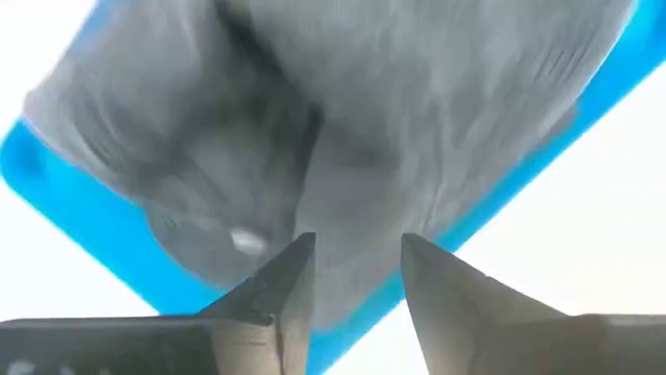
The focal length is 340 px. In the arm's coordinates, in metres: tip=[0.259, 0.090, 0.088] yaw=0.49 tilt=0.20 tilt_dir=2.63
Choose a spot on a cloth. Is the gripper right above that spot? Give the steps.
Cloth: at (281, 119)
Where the gripper would land: (365, 201)
Error right in the image ≈ -0.043 m
Error up in the image ≈ 0.041 m
Image right, in the arm's axes = (cos(yaw), sin(yaw)) = (cos(0.49), sin(0.49)) = (0.882, 0.471)
Image up, in the arm's axes = (-sin(yaw), cos(yaw)) = (-0.471, 0.882)
Move = error right × image right + error up × image up = -0.043 × (0.882, 0.471) + 0.041 × (-0.471, 0.882) = (-0.057, 0.016) m
New position = tip + move = (0.259, 0.090) + (-0.057, 0.016) = (0.202, 0.106) m
Distance to move = √((-0.057)² + 0.016²) = 0.059 m
Lined up (within 0.02 m)? 0.059 ≥ 0.02, so no
